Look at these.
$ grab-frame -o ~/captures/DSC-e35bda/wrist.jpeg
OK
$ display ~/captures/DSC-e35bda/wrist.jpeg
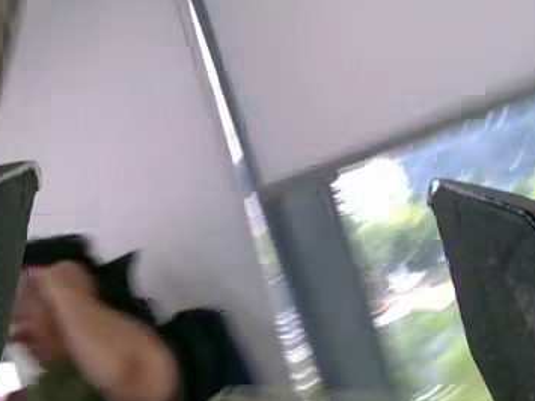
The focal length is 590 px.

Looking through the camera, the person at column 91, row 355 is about 87.3 centimetres away.
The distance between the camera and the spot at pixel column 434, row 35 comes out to 87.7 centimetres.
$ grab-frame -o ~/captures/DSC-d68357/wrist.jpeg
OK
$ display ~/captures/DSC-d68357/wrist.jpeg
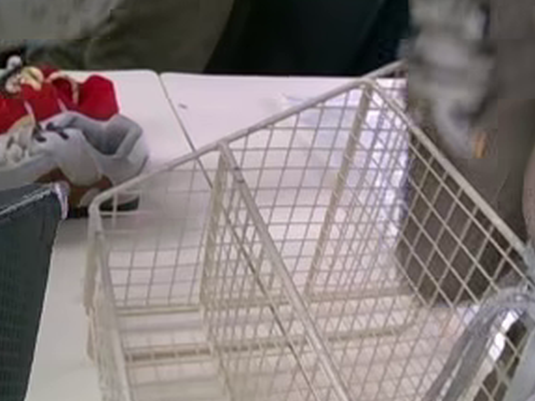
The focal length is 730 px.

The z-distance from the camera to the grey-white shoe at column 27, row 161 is 47.9 centimetres.
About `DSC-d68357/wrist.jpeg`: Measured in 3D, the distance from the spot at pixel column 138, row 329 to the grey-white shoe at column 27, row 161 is 14.1 centimetres.
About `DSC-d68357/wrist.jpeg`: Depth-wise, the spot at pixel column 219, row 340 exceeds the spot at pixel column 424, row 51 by 14.7 centimetres.
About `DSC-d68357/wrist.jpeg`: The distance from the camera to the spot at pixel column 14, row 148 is 48.5 centimetres.
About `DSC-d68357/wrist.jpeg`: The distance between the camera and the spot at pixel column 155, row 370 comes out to 40.2 centimetres.
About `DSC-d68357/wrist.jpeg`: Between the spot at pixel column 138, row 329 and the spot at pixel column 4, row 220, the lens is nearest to the spot at pixel column 4, row 220.
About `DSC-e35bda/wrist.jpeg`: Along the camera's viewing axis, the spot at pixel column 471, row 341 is 9.7 centimetres out.
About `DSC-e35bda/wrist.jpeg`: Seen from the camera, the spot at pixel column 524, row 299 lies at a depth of 8.3 centimetres.
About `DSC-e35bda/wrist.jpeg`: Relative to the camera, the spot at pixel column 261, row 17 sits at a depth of 101.1 centimetres.
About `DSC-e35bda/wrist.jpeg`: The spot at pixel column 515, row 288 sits 8.5 centimetres from the camera.
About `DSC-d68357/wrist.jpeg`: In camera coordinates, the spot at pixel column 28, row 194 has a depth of 9.2 centimetres.
